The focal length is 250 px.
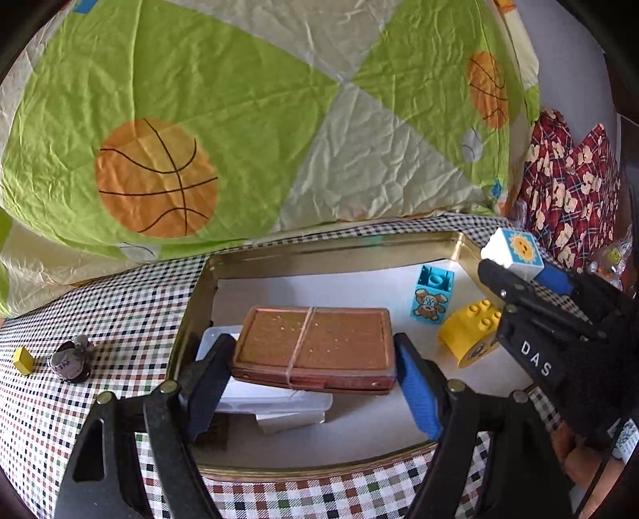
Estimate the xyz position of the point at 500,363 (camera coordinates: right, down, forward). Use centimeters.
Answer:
(16.0, 7.7, 15.2)

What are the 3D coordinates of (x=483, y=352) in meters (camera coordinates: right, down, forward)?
(0.139, 0.064, 0.155)

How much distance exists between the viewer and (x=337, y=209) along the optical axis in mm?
328

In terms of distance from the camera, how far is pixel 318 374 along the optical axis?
0.09m

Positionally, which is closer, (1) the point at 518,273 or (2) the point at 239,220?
(1) the point at 518,273

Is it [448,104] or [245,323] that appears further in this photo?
[448,104]

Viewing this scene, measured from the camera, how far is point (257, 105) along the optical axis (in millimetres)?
216

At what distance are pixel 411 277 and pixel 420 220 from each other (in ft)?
0.53

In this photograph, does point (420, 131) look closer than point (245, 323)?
No

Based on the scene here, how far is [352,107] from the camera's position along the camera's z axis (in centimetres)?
24.6

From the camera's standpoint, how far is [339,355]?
3.85 inches

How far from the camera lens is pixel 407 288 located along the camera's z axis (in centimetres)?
24.1

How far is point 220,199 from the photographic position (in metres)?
0.26

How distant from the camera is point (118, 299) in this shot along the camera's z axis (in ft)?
0.83

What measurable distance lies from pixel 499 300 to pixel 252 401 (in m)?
0.24

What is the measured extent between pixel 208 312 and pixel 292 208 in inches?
6.57

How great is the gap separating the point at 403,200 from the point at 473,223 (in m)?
0.15
